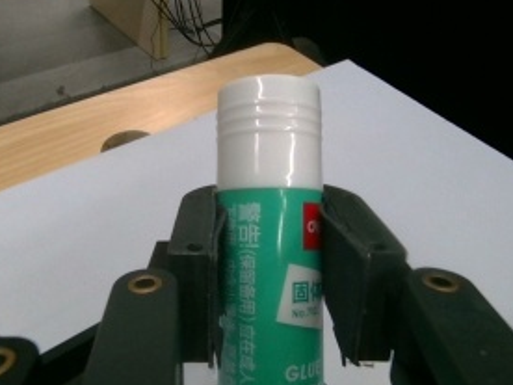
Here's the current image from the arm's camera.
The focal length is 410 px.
Quick one: depth of the glue stick @ (270,183)? Use a full sentence.
Measured from the camera, the glue stick @ (270,183) is 3.1 inches away.
What's the grasp width for the white cap @ (270,103)? Use a full sentence.
The width of the white cap @ (270,103) is 0.8 inches.
How distant is the glue stick @ (270,183) from the white cap @ (270,103)? Use a full sentence.
Measured in 3D, the distance from the white cap @ (270,103) to the glue stick @ (270,183) is 0.6 inches.
